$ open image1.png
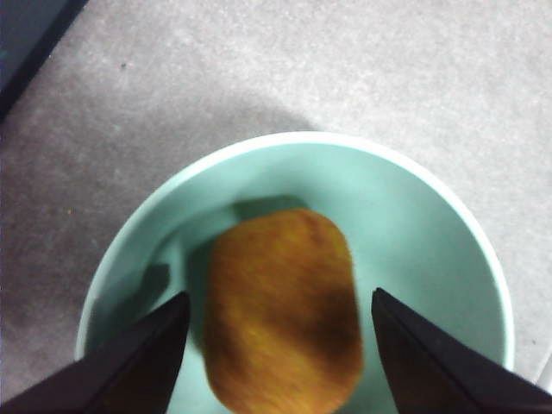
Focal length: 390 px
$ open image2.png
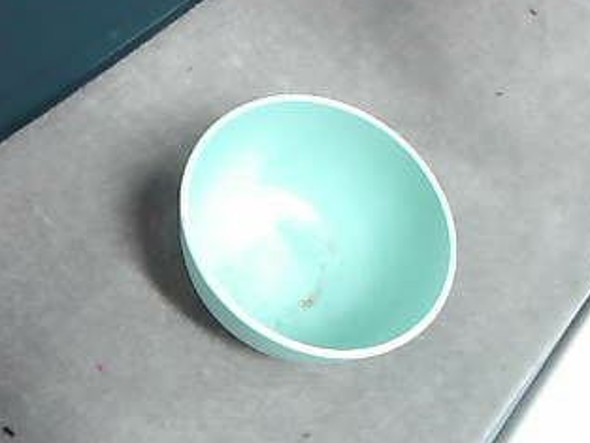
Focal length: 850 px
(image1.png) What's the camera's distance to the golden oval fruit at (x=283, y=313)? 0.11 m
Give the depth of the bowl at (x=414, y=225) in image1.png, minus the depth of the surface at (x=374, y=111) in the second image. -0.33 m
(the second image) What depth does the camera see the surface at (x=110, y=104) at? 0.41 m
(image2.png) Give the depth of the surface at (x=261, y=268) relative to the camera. 0.40 m
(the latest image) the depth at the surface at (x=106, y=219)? 0.38 m
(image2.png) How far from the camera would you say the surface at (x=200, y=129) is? 0.42 m
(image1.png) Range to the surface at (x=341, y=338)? 0.12 m
